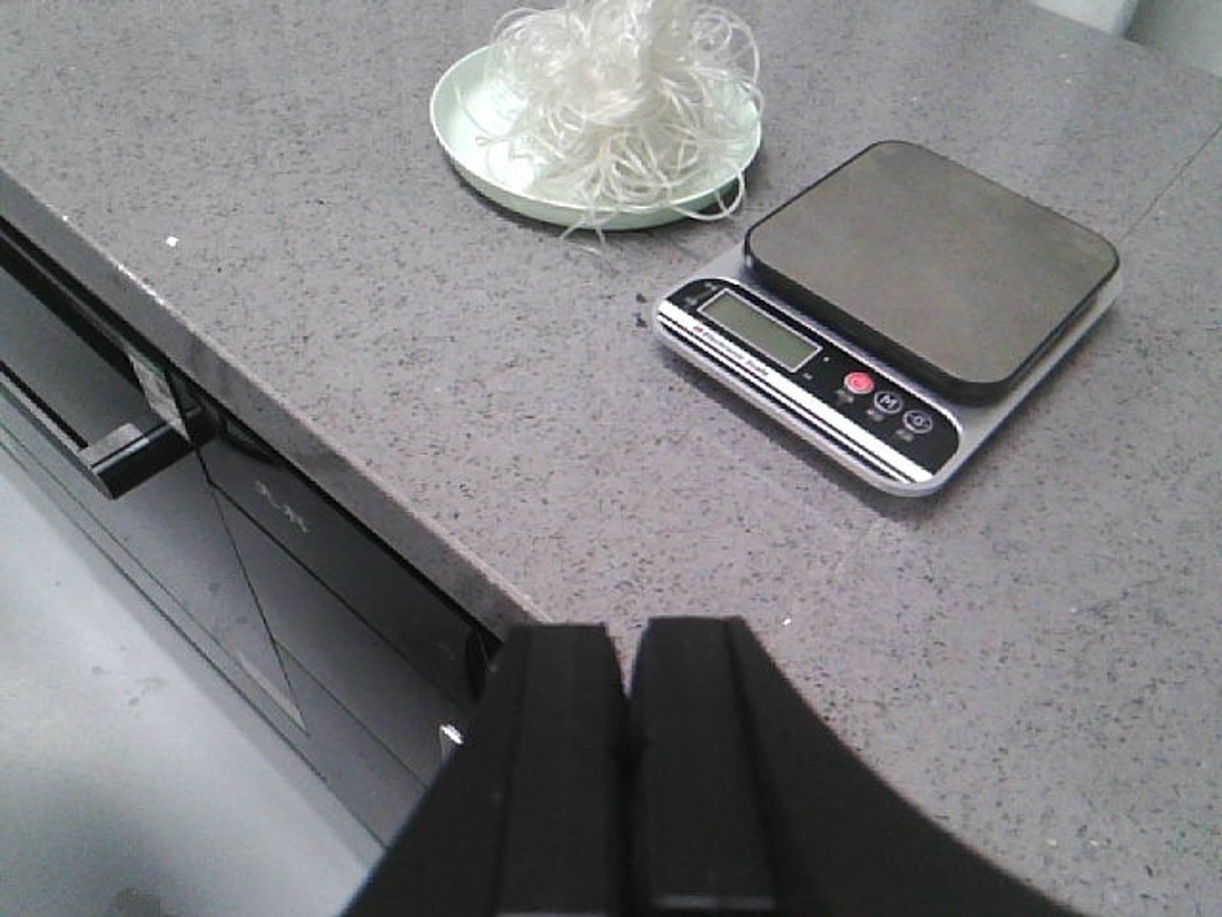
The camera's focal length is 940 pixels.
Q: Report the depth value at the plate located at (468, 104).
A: 21.2 in or so.
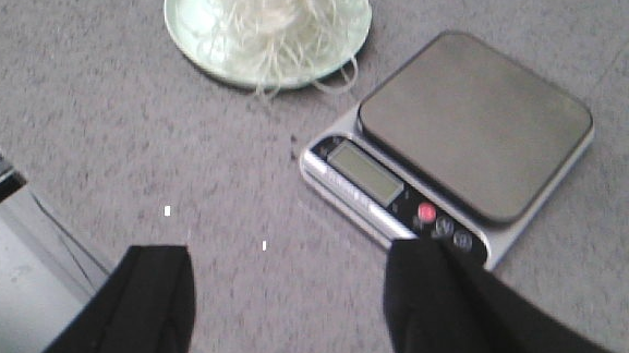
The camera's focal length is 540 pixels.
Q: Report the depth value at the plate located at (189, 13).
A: 19.0 in or so.
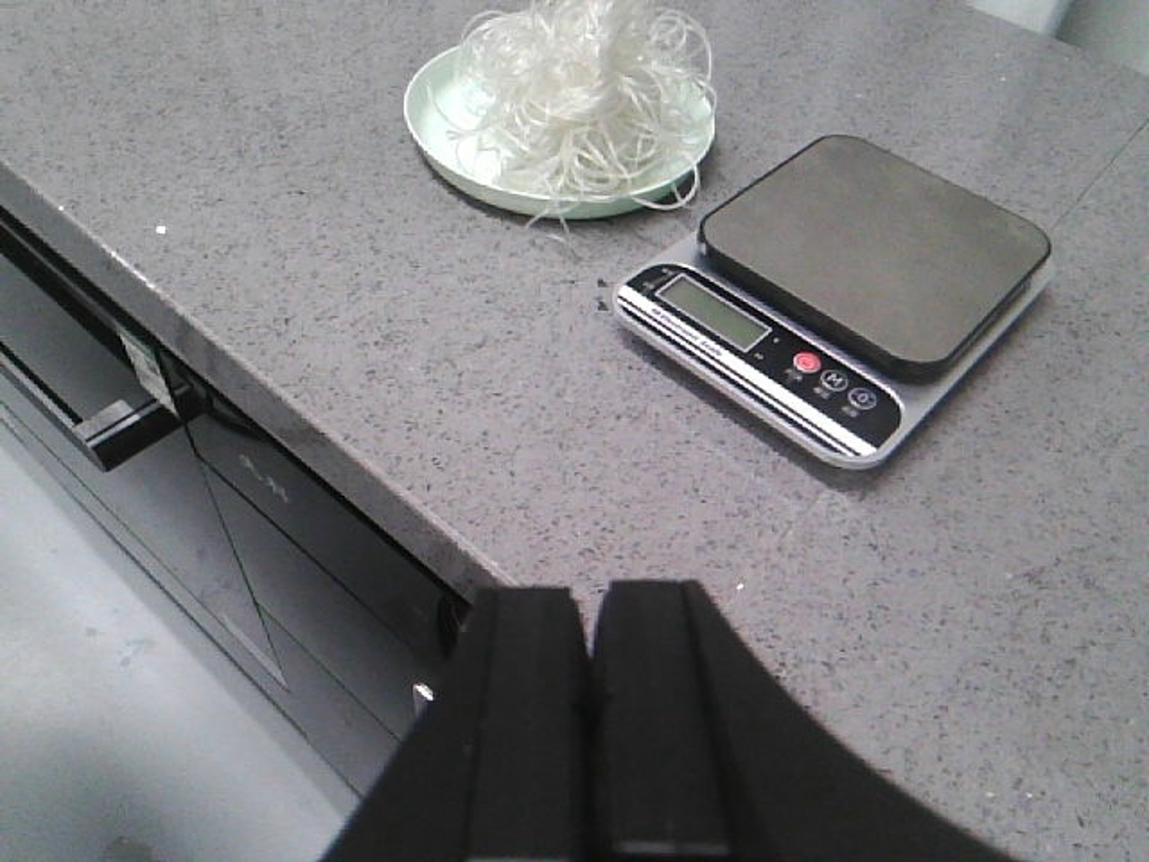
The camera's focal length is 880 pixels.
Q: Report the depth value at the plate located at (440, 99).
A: 21.3 in or so.
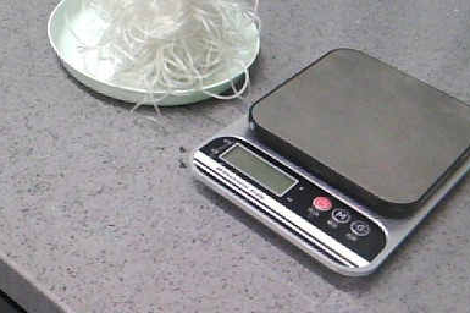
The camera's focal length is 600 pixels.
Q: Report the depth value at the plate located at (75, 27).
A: 21.2 in or so.
